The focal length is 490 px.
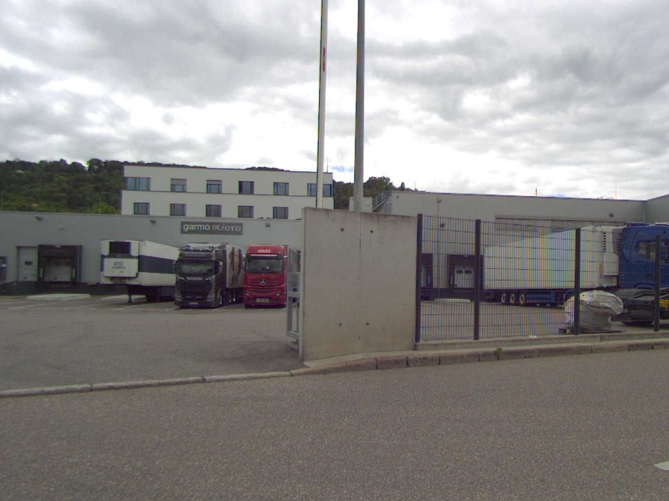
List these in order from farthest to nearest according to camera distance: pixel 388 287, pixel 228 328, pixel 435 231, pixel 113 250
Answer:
1. pixel 435 231
2. pixel 113 250
3. pixel 228 328
4. pixel 388 287

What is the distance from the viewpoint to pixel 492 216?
47.8 metres

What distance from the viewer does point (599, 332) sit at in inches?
376

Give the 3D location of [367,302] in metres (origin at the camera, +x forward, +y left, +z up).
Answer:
(7.79, -0.54, -0.80)

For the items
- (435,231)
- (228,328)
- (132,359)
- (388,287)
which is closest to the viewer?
(132,359)

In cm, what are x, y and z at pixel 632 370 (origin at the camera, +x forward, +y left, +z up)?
(698, -451, -174)

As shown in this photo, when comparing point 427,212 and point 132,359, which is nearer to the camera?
point 132,359

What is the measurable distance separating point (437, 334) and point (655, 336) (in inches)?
187

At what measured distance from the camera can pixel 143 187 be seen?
256ft

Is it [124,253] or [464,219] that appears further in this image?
[464,219]

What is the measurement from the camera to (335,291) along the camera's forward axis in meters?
7.57

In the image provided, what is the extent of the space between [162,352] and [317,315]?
7.89 ft

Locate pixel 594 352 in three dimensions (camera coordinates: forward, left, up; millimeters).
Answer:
(8523, -4754, -1782)

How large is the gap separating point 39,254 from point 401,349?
47.7 metres

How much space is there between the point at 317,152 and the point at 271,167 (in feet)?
235

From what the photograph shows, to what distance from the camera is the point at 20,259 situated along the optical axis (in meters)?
47.9

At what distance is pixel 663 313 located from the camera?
41.4 feet

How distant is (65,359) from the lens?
7096 mm

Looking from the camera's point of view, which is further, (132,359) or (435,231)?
(435,231)

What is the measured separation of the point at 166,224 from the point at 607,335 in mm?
43722

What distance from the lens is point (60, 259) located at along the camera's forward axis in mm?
47874

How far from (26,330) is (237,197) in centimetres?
6870

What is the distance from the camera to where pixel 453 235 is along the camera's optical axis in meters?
47.7
